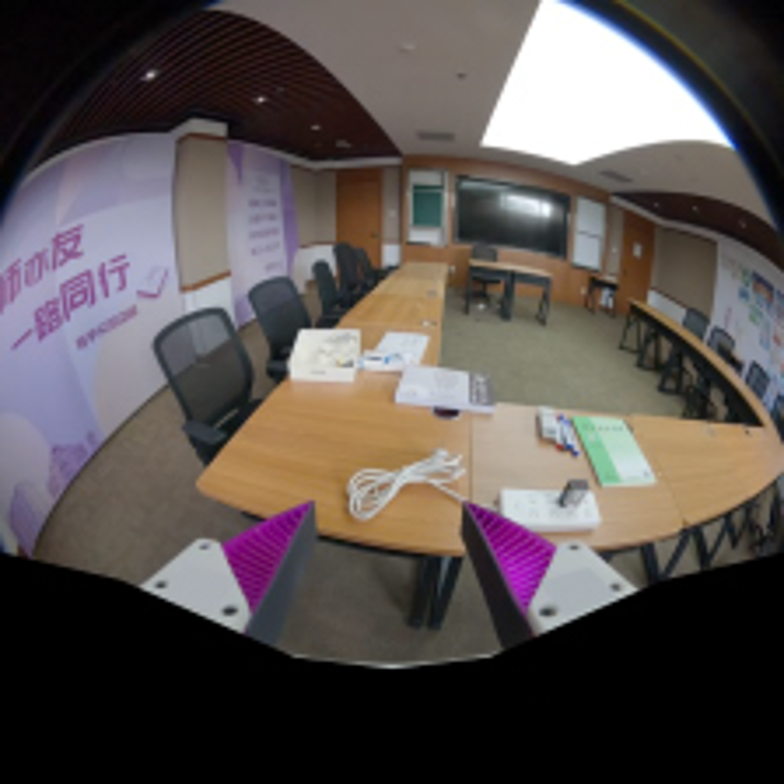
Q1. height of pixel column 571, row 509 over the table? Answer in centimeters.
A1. about 3.0 cm

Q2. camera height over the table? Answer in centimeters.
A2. about 48.5 cm

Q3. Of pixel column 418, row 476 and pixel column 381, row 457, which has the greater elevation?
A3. pixel column 418, row 476

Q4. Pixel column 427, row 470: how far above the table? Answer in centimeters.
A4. about 3.4 cm

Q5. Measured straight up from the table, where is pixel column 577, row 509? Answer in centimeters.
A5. about 2.9 cm

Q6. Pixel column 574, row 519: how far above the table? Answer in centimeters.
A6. about 3.1 cm

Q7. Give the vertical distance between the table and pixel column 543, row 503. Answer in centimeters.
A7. about 3.0 cm

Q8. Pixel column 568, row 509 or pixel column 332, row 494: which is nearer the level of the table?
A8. pixel column 332, row 494

